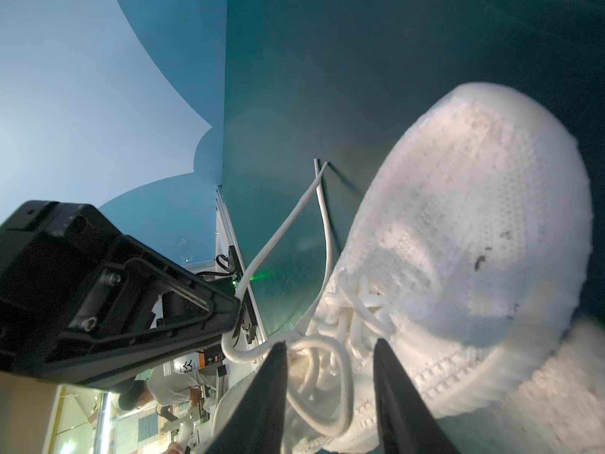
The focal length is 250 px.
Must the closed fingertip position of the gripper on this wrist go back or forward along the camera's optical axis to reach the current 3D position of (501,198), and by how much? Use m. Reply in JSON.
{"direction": "back", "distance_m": 0.026}

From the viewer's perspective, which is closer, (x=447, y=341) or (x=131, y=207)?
(x=447, y=341)

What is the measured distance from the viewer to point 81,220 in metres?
0.141

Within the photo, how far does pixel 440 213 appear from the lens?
0.093m

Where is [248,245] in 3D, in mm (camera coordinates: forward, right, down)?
(490, -97, 29)

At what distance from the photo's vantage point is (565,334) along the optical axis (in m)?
0.084

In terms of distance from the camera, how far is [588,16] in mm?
64

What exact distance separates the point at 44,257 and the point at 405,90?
189 mm

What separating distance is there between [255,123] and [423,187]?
330mm

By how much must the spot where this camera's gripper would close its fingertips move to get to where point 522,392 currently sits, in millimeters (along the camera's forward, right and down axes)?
(1, 80, 19)

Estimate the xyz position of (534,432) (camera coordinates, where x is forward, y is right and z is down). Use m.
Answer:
(0.096, 0.090, 0.074)

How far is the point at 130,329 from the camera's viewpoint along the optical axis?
0.151 meters

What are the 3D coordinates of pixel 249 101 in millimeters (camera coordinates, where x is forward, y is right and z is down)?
(400, -82, -187)

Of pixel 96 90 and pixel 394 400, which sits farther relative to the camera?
pixel 96 90

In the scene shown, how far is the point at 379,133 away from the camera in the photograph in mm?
146

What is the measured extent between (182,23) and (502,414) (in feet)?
2.178

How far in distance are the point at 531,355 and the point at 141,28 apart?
26.47 inches

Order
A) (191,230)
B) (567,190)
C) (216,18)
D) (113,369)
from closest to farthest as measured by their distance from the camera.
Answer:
(567,190)
(113,369)
(216,18)
(191,230)

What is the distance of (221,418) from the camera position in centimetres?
17.3

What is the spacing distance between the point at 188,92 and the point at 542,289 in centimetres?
66.5

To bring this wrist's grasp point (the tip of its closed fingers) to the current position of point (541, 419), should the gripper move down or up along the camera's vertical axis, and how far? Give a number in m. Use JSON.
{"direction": "down", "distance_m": 0.025}

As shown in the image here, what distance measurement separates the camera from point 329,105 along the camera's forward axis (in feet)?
0.625

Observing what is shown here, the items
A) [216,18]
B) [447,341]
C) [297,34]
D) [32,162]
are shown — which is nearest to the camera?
[447,341]

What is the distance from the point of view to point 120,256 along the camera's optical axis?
0.152 metres

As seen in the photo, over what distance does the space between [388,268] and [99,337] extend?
14.3 centimetres

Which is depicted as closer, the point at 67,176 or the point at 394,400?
the point at 394,400

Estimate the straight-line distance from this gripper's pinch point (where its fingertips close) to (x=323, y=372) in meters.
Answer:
0.039
